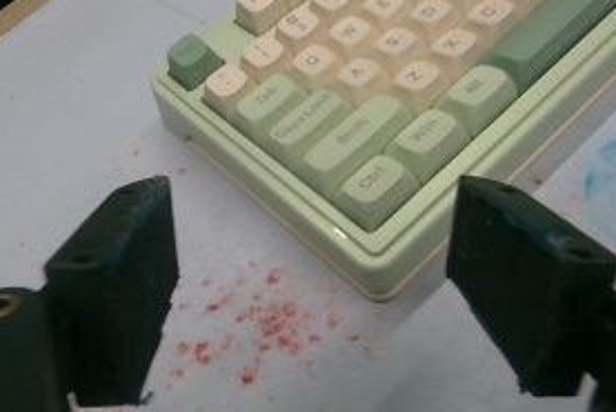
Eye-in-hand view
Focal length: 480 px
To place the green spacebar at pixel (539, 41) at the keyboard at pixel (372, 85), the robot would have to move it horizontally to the left in the image.
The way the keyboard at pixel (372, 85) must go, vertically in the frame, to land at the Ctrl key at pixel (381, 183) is down.
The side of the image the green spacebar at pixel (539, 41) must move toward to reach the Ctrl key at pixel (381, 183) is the left.
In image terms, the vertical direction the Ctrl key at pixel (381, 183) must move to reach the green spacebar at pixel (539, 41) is up.
